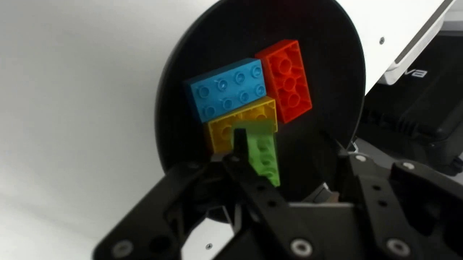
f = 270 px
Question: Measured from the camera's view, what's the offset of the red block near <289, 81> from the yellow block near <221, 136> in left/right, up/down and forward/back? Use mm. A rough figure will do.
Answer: right: 50 mm; up: 41 mm; forward: 15 mm

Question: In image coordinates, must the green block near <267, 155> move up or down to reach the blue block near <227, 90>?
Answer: up

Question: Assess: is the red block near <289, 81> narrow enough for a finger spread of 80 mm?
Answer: yes

